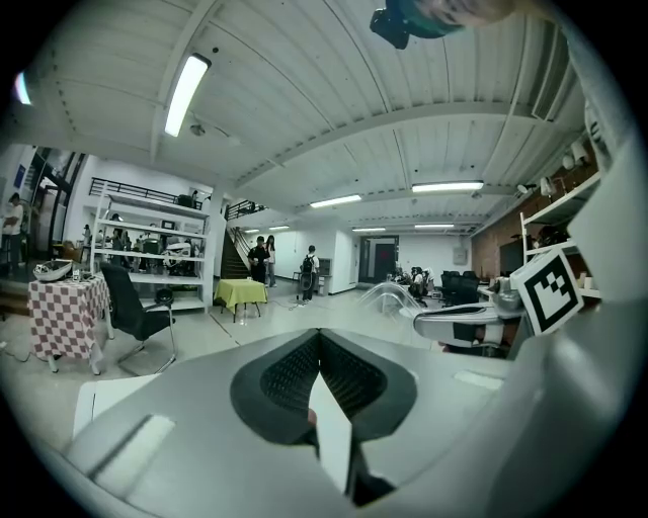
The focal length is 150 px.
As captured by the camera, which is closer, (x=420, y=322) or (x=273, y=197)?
(x=420, y=322)

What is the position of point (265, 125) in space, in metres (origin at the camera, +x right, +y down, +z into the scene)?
(-0.744, -1.794, 1.683)

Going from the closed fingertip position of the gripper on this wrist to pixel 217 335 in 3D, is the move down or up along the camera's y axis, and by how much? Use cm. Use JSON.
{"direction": "down", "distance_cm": 108.6}

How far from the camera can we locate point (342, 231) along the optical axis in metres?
5.706

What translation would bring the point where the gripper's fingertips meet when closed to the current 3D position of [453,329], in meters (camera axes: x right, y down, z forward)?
(0.150, 0.035, 0.027)

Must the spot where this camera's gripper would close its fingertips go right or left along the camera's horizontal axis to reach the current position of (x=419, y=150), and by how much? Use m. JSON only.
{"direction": "right", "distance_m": 1.538}

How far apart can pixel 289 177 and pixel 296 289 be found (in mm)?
3782

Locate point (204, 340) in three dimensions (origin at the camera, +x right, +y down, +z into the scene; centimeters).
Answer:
(-151.2, 112.4, 156.7)

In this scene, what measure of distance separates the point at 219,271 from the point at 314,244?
3539mm

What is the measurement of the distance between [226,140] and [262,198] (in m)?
2.093

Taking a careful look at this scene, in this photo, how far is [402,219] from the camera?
495.9 centimetres

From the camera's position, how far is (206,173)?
8.759ft

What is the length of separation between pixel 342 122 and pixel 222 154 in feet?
7.096

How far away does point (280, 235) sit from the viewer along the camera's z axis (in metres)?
6.364

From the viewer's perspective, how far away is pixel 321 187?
351.0 cm

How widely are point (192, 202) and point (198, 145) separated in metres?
1.036

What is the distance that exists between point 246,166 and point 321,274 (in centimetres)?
411.5

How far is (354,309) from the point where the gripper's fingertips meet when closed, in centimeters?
417.9

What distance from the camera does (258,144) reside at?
2059 millimetres

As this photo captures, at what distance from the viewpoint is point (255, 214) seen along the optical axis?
545.0 centimetres

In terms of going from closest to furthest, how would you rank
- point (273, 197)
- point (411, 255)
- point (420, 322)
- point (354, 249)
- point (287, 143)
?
point (420, 322) → point (287, 143) → point (273, 197) → point (411, 255) → point (354, 249)

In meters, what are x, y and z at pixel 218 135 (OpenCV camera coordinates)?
(-1.559, -1.852, 1.730)

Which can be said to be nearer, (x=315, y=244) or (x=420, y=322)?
(x=420, y=322)

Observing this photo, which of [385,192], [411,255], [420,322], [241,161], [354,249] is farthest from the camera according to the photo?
[354,249]

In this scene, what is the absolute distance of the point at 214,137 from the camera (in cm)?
175.6

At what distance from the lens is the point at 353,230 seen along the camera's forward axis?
593.7 centimetres

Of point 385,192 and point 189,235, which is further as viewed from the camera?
point 385,192
